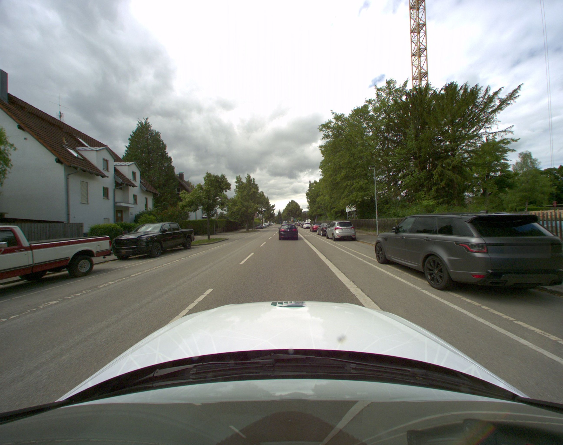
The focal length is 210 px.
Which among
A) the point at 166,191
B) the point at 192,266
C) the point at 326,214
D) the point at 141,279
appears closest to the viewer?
the point at 141,279

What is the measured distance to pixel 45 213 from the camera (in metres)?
14.1

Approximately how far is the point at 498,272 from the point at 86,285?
32.5 feet

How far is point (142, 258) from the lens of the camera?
37.0 feet

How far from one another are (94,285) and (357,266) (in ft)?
26.1

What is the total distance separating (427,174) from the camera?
55.6ft

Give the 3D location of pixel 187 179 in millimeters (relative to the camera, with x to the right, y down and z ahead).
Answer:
(-24830, -10458, 53440)

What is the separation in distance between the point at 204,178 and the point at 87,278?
47.4 feet

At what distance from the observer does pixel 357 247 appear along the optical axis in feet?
40.1

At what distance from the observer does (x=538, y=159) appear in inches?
2237

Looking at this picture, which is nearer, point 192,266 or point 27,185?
point 192,266

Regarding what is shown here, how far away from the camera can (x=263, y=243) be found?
15.4 m

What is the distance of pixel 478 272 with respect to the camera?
3.91 meters

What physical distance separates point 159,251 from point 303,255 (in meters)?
7.96

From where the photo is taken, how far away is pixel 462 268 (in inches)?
164

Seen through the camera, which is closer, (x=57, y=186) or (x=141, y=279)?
(x=141, y=279)

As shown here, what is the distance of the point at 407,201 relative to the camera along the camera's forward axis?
683 inches

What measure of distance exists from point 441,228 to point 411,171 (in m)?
16.1

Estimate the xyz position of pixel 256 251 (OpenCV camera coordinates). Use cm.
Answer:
(-155, 160, 1117)

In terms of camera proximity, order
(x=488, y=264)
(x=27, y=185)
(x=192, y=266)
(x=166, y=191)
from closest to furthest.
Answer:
(x=488, y=264), (x=192, y=266), (x=27, y=185), (x=166, y=191)

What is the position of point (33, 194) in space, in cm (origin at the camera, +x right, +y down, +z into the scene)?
(-1673, -177, 1398)

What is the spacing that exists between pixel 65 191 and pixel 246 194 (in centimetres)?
2741

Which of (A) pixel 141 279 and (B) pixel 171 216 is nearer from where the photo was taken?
(A) pixel 141 279
